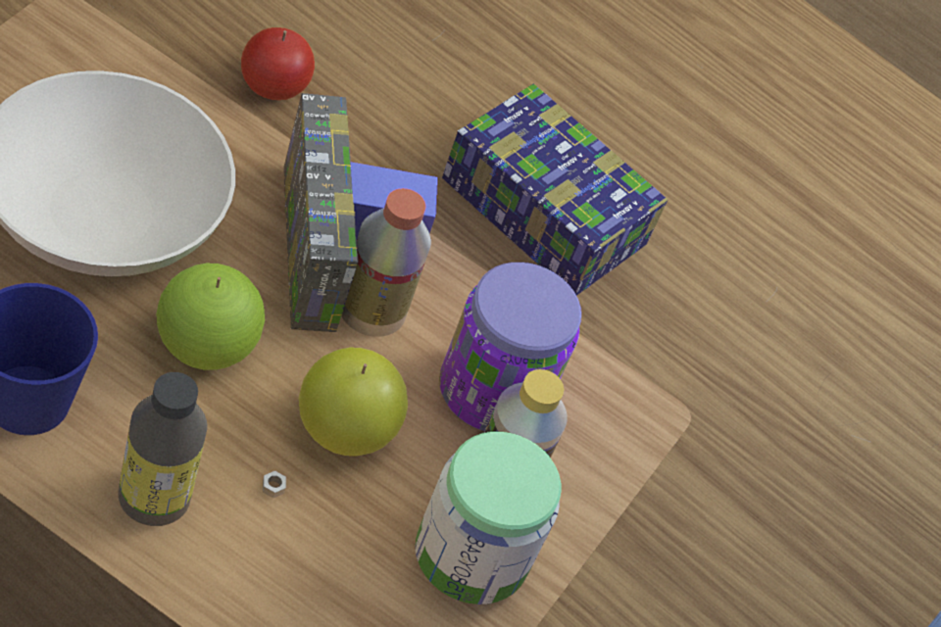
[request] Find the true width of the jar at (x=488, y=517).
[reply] 0.08 m
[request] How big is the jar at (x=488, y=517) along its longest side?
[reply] 0.13 m
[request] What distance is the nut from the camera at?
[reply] 1.48 m
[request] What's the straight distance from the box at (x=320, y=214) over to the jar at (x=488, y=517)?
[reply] 0.29 m
